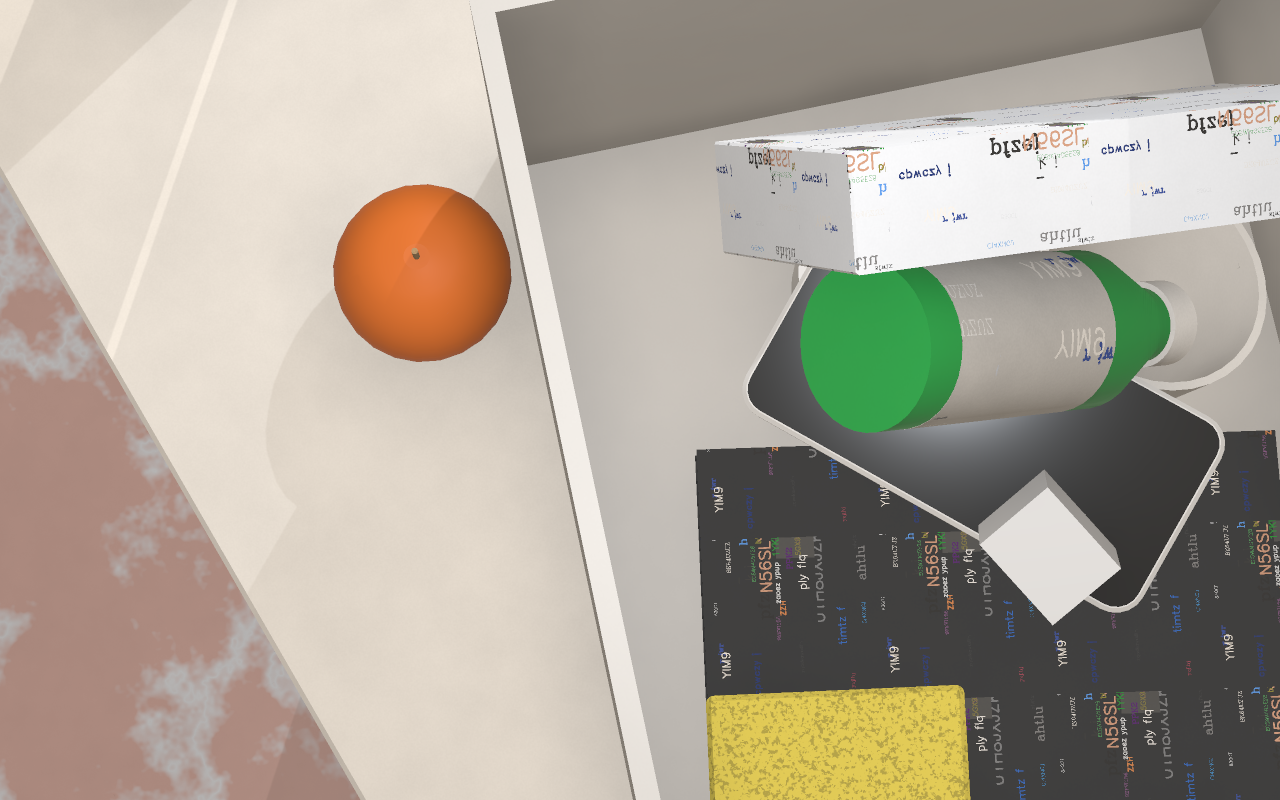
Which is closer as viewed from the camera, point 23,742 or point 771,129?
point 771,129

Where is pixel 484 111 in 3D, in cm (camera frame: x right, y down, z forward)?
(-6.4, -11.8, 113.1)

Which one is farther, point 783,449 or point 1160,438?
point 783,449

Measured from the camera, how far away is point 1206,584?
1.068 m

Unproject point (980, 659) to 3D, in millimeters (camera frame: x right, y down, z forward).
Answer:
(130, 99, 1060)

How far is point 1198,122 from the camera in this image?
0.863 m

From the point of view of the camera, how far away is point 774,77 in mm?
1068

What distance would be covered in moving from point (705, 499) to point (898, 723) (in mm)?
128

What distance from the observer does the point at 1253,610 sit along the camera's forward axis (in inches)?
41.98

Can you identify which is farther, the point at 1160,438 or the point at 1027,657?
the point at 1027,657

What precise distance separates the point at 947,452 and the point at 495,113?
0.653 feet

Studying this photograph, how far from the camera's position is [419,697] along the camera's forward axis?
3.591 ft

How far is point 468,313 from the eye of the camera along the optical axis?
1064 mm

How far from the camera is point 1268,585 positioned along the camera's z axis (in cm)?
106.9

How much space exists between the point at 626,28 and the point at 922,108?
0.207 meters

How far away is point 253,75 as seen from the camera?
1.133 metres

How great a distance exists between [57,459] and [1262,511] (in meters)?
1.166

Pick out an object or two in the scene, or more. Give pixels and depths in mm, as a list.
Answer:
- box (1003,179): 839 mm
- block (1048,547): 927 mm
